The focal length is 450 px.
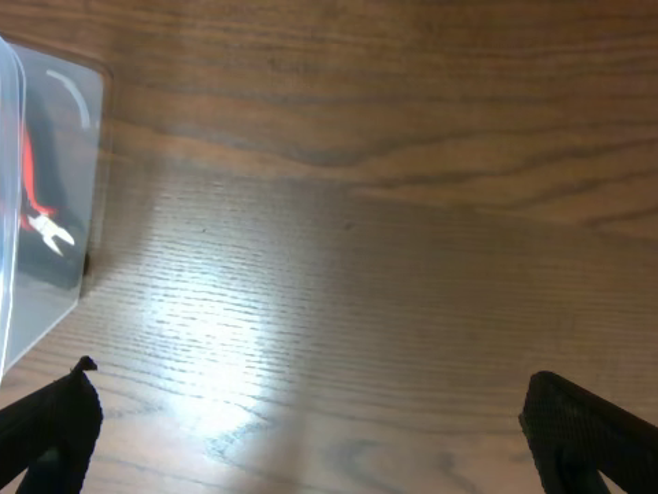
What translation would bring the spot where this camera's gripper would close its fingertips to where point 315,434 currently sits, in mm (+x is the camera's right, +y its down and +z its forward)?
(-5, 104, 234)

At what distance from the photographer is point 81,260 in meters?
0.295

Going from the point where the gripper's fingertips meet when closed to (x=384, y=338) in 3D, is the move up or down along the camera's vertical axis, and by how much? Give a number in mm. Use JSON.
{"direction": "down", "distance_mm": 27}

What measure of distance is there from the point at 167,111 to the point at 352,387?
8.72 inches

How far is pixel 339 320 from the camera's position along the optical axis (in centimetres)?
30.2

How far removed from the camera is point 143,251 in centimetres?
29.3

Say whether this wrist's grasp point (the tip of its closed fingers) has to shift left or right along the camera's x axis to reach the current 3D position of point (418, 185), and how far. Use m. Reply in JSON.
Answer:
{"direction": "right", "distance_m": 0.060}

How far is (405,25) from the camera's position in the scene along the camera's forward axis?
0.250m

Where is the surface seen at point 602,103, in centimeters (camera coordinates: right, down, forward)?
(15.5, -8.2, 25.9)

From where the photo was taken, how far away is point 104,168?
27.8cm

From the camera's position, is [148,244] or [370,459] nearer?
[148,244]

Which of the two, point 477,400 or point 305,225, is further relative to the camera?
point 477,400

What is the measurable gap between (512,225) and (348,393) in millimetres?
158

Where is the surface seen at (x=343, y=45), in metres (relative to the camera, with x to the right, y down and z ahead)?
(0.008, -0.115, 0.254)

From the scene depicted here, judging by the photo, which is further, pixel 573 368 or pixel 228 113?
pixel 573 368

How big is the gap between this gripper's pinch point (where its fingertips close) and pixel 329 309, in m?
0.206

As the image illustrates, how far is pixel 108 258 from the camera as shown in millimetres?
296

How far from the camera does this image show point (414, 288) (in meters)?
0.294

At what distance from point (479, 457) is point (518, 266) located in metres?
0.147

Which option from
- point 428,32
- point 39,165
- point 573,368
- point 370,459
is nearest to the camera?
point 428,32

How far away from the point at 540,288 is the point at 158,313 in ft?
0.841

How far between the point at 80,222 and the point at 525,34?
296 mm

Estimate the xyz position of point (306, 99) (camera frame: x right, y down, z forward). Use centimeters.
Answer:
(-1.4, -8.7, 26.3)

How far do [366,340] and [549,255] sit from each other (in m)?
0.128

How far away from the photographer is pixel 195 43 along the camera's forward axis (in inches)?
10.06

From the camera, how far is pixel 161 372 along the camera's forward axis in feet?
1.047

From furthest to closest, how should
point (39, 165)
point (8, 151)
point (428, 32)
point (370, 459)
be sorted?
1. point (370, 459)
2. point (39, 165)
3. point (428, 32)
4. point (8, 151)
